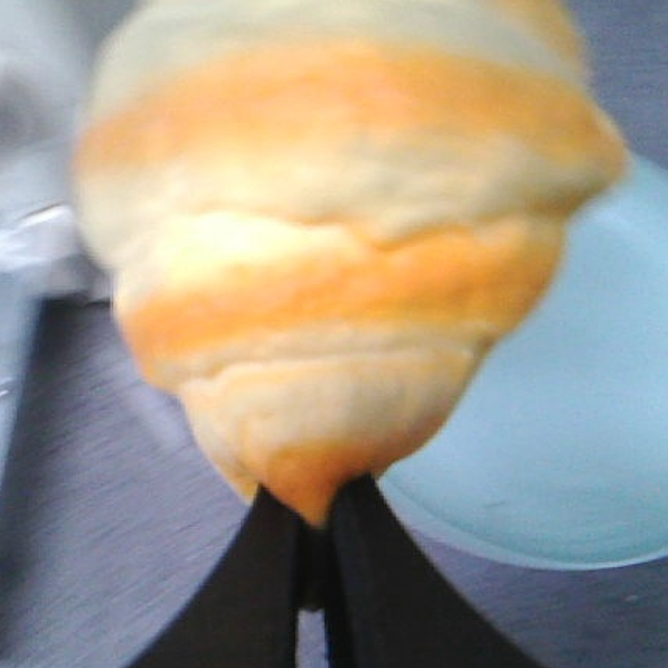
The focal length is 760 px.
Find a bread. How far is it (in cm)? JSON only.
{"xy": [334, 226], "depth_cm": 9.8}
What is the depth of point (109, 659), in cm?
29.2
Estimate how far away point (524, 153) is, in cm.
10.5
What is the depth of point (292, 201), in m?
0.098
